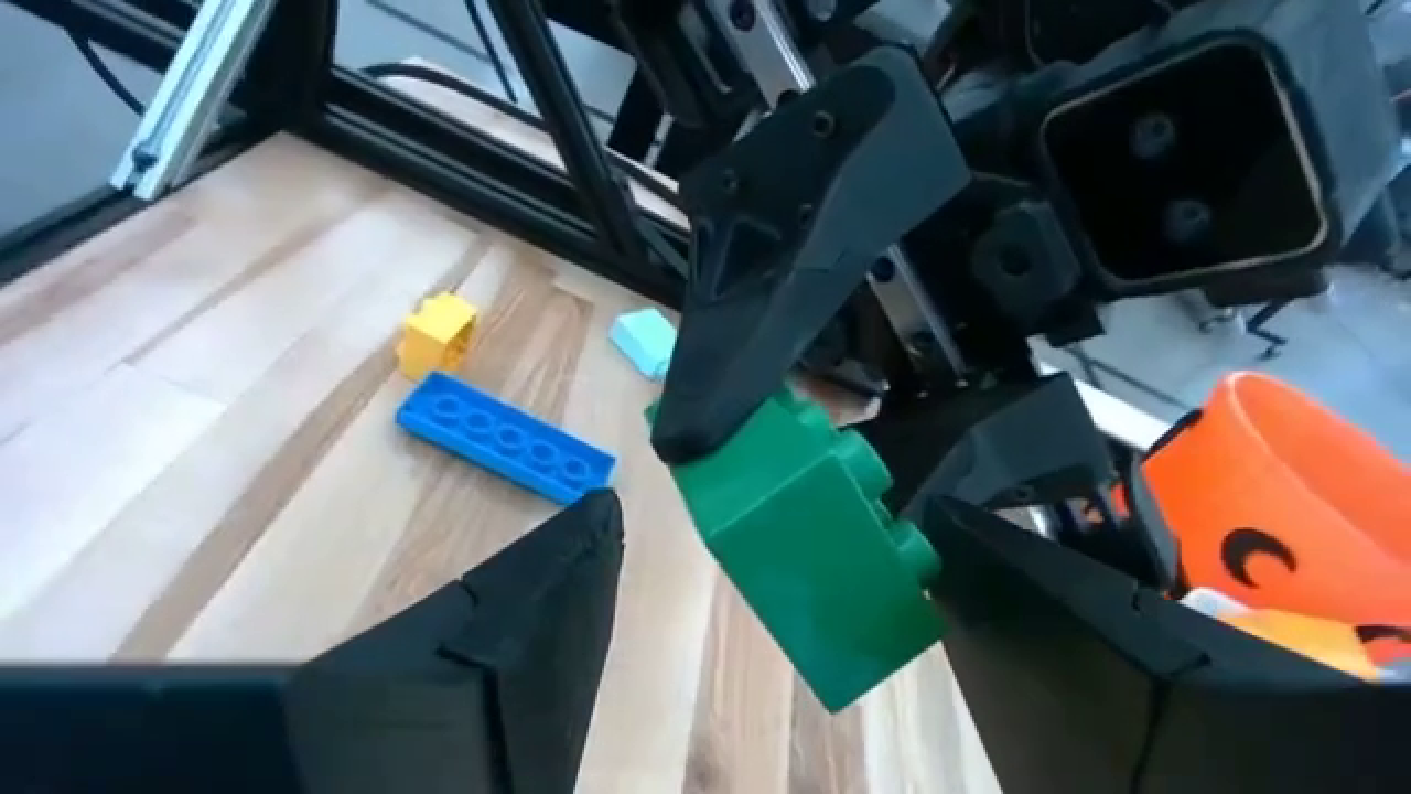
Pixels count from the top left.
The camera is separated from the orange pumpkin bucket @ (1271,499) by 0.369 m.
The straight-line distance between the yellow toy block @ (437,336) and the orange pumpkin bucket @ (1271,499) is 0.424 m.
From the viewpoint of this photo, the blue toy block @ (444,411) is 0.327 m away.
